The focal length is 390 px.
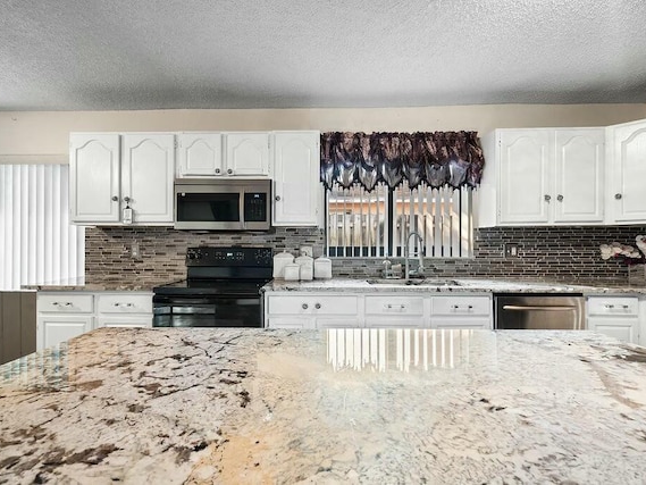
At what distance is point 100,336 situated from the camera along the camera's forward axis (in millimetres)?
1251

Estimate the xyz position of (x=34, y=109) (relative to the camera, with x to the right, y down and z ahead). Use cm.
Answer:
(-272, -125, 360)

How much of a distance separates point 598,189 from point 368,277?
1941 mm

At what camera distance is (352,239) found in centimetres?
362

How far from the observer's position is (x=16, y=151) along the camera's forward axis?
12.0 ft

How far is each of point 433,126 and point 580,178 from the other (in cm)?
125

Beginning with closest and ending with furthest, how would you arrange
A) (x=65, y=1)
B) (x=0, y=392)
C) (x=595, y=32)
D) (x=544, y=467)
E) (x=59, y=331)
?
(x=544, y=467) < (x=0, y=392) < (x=65, y=1) < (x=595, y=32) < (x=59, y=331)

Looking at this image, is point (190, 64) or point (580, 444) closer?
point (580, 444)

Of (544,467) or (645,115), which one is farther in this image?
(645,115)

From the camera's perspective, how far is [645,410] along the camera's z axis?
2.38 ft

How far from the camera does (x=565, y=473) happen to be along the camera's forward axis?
533mm

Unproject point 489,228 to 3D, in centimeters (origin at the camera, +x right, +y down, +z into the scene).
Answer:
(150, -12, 358)

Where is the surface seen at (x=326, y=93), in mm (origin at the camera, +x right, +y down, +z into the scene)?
(25, -1244, 3276)

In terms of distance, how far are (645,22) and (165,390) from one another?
9.90 ft

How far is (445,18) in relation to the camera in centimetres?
220

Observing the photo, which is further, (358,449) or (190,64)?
(190,64)

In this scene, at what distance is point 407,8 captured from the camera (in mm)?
2092

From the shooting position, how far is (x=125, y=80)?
2.98 meters

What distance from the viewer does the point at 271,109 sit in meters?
3.63

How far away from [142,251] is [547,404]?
3.57m

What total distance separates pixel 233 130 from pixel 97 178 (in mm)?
1248

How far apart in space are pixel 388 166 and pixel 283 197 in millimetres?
1006

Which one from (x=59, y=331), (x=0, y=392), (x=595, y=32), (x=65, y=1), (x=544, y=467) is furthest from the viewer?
(x=59, y=331)
